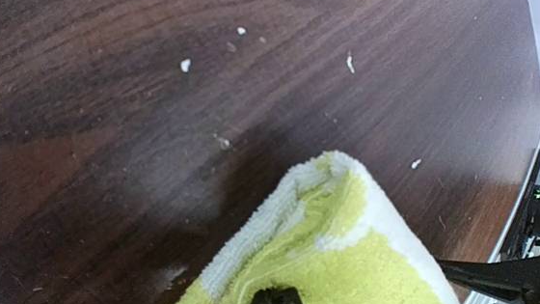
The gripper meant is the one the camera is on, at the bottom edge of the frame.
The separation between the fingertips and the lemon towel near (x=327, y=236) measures 31mm.
